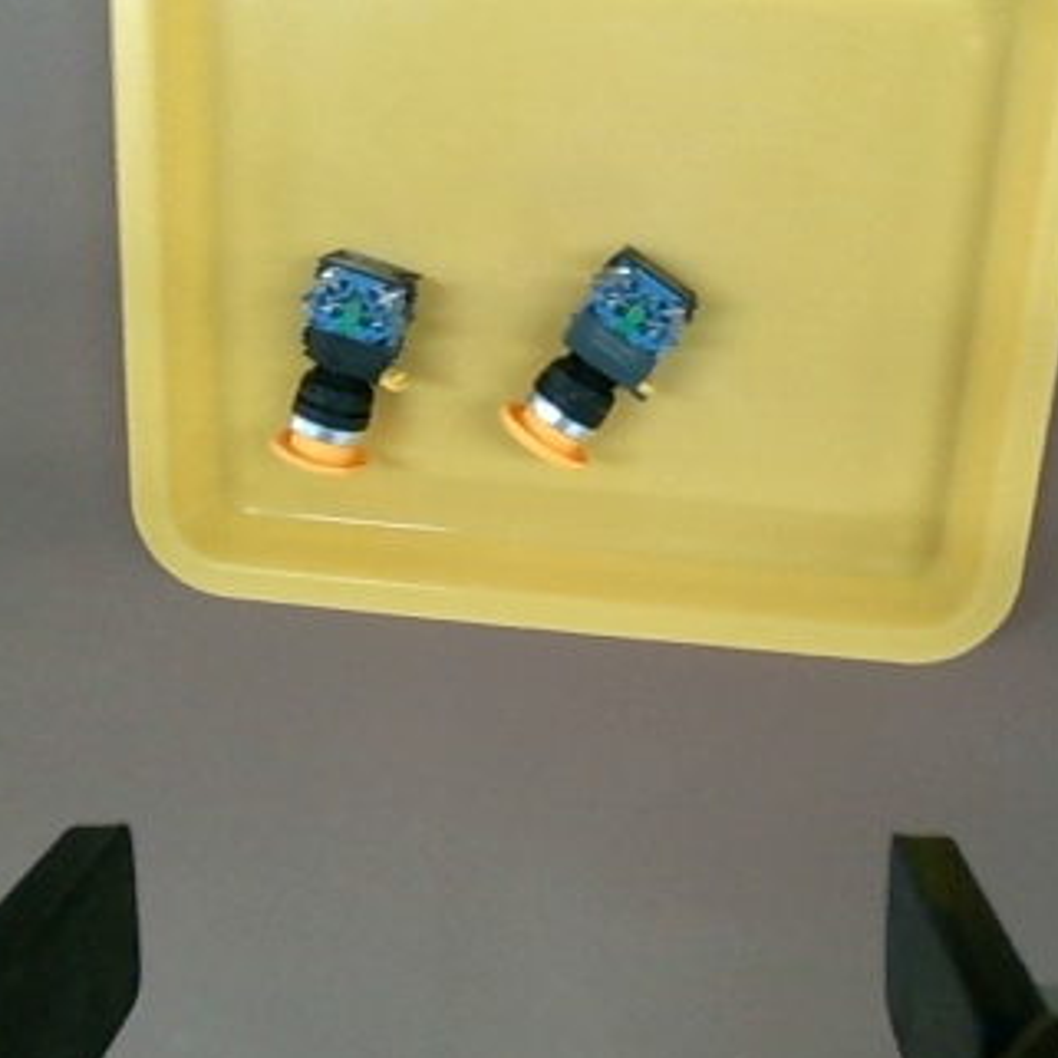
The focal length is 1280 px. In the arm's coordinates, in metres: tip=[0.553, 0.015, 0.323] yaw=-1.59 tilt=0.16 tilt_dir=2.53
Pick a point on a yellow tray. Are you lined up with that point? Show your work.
Yellow tray: pixel (466, 80)
Going straight down, the gripper lands at: (649, 355)
Offset right in the picture ~ -0.067 m
Offset up in the picture ~ 0.096 m
Picture right, in the arm's axes = (cos(yaw), sin(yaw)) = (cos(-1.59), sin(-1.59)) = (-0.019, -1.000)
Picture up, in the arm's axes = (-sin(yaw), cos(yaw)) = (1.000, -0.019)
Move = offset right * picture right + offset up * picture up = -0.067 * (-0.019, -1.000) + 0.096 * (1.000, -0.019) = (0.097, 0.065) m
Target = tip + move = (0.553, 0.015) + (0.097, 0.065) = (0.650, 0.080) m
Length of the move = sqrt(0.097**2 + 0.065**2) = 0.117 m
Lined up (within 0.02 m)? 0.117 >= 0.02, so no
